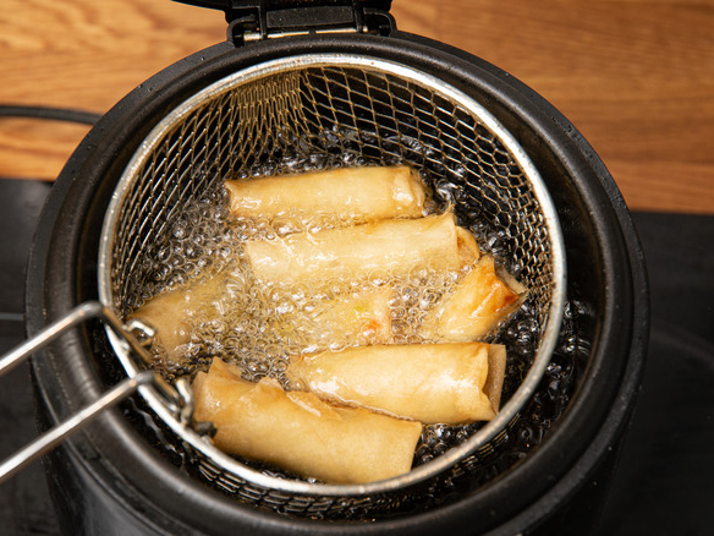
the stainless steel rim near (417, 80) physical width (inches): 6.4
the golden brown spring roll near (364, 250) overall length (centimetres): 9.1
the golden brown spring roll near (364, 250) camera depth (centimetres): 40.1
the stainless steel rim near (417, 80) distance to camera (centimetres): 37.6
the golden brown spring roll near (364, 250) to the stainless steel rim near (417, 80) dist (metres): 0.071
